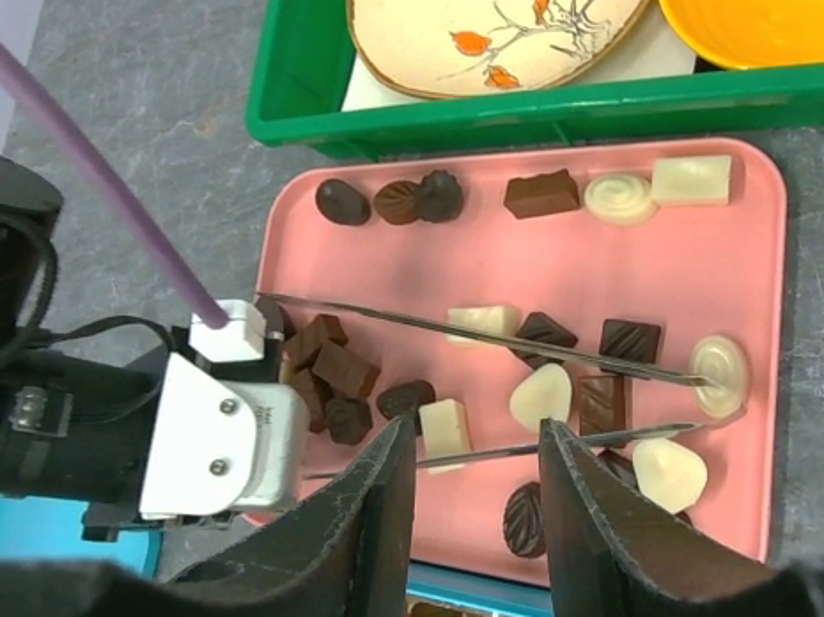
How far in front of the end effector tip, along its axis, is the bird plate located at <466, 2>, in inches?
12.8 in forward.

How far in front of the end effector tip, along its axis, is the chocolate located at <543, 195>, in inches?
8.1 in forward.

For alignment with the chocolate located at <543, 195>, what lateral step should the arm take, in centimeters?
Roughly 3.3 cm right for the chocolate located at <543, 195>.

